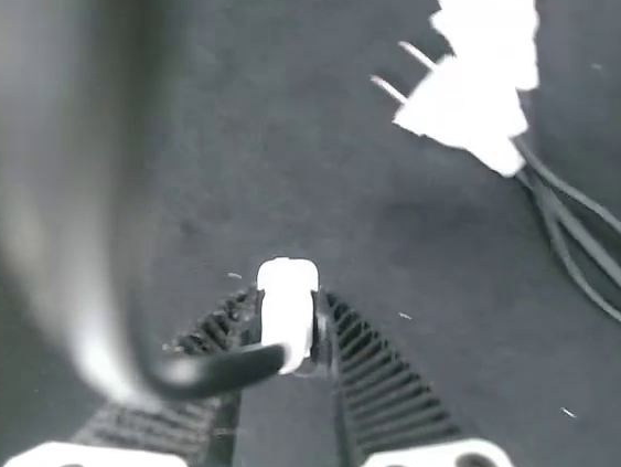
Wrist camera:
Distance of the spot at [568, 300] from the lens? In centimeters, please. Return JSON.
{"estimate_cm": 18.2}
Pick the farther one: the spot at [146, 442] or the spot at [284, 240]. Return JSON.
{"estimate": "spot at [284, 240]"}
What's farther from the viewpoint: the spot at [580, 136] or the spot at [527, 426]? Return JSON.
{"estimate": "spot at [527, 426]"}
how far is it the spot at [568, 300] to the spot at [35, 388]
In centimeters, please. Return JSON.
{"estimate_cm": 20.8}
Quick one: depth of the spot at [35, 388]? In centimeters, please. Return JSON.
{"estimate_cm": 20.3}
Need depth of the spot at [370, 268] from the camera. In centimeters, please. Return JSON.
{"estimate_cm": 18.1}
